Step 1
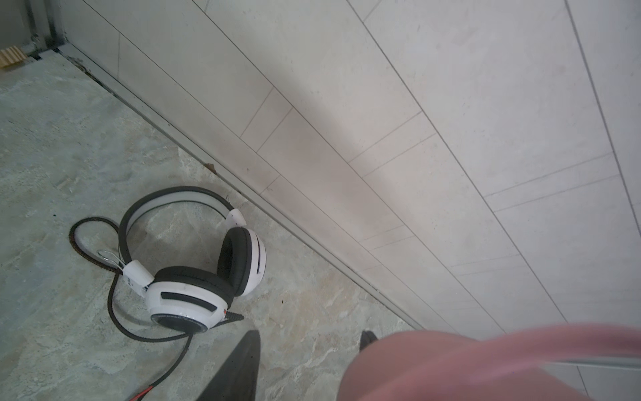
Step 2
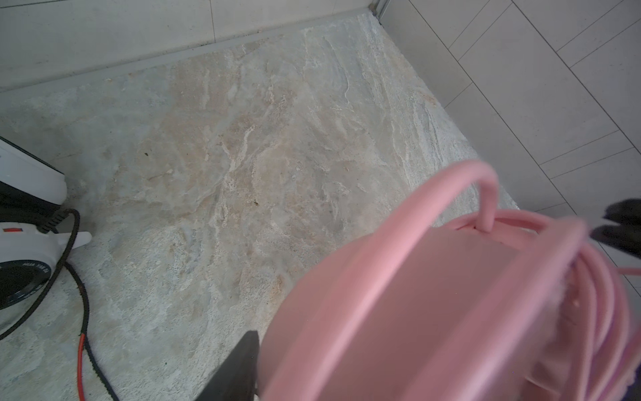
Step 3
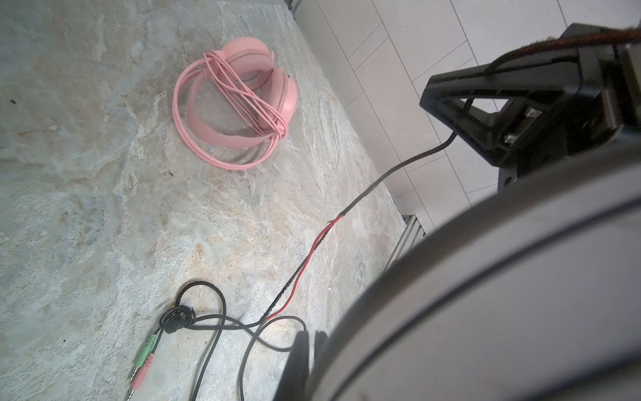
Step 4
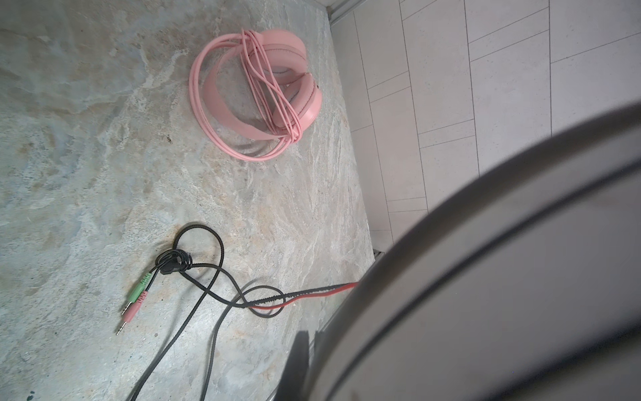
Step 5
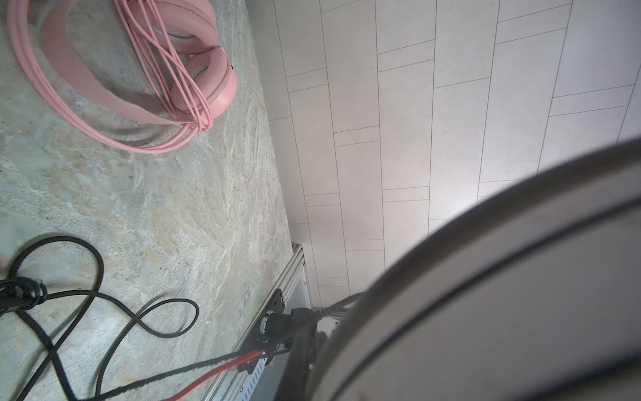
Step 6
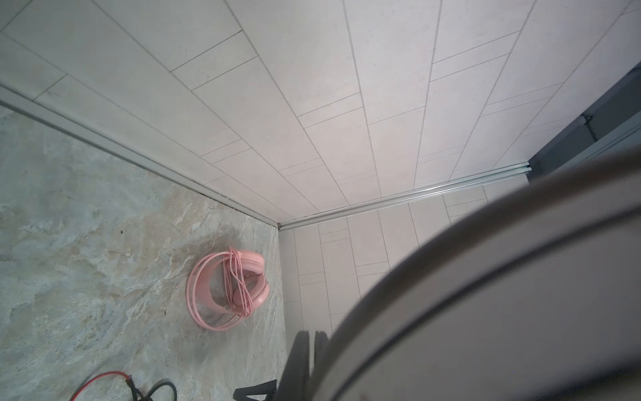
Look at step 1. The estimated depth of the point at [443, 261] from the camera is 49.4 centimetres.
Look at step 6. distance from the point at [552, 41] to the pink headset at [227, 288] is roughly 80.7 centimetres
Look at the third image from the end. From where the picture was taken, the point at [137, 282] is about 26.9 centimetres away.
